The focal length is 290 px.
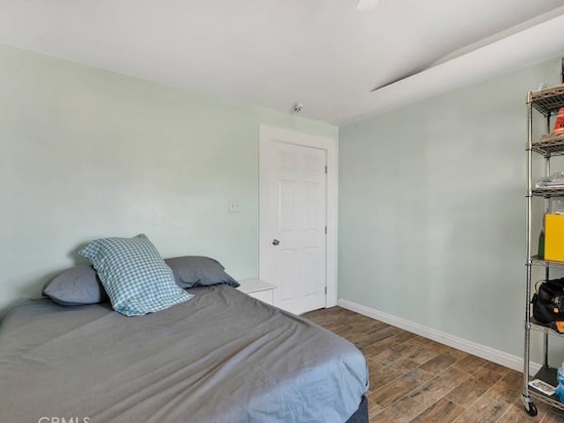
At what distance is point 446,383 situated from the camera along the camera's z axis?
1945 mm

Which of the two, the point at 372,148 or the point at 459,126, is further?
the point at 372,148

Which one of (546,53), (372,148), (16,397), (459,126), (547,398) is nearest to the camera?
(16,397)

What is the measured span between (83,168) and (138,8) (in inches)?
45.8

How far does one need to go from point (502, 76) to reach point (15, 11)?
323 cm

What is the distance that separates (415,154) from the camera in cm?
275

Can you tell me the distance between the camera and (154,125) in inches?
96.7

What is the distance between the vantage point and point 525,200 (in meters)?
2.02

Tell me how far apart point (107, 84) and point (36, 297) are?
160 cm

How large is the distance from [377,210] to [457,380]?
5.48 feet

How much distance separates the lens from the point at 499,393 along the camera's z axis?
182cm

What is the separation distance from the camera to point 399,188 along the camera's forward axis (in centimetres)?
290

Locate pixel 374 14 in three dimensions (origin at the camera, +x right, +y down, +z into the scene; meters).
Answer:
(0.57, -1.21, 1.75)

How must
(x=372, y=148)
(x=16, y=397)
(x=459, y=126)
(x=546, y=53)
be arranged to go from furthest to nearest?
(x=372, y=148)
(x=459, y=126)
(x=546, y=53)
(x=16, y=397)

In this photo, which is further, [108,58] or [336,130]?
[336,130]

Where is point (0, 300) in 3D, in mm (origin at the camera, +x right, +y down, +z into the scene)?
(-1802, 572, 1939)

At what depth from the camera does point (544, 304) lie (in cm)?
160

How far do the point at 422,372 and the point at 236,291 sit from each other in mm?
1503

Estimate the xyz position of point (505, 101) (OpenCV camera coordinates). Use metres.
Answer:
(1.72, -0.84, 2.13)

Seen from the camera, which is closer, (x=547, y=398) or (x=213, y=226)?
(x=547, y=398)

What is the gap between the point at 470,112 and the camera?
7.69 ft

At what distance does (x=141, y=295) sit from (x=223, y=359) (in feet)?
2.63

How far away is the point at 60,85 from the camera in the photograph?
2110 mm
